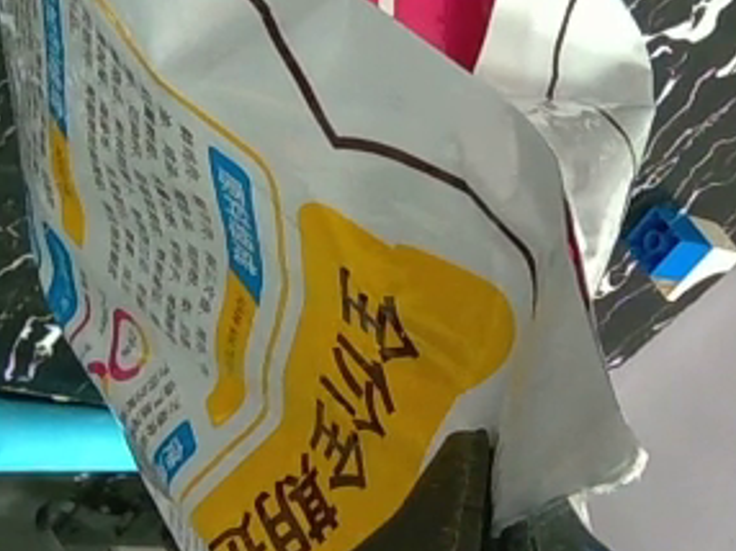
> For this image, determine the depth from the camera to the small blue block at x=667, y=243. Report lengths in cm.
Its depth is about 63.1 cm.
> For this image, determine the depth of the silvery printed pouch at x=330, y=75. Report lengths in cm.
Its depth is about 14.4 cm.
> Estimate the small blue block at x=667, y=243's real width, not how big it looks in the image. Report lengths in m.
Close to 0.046 m.
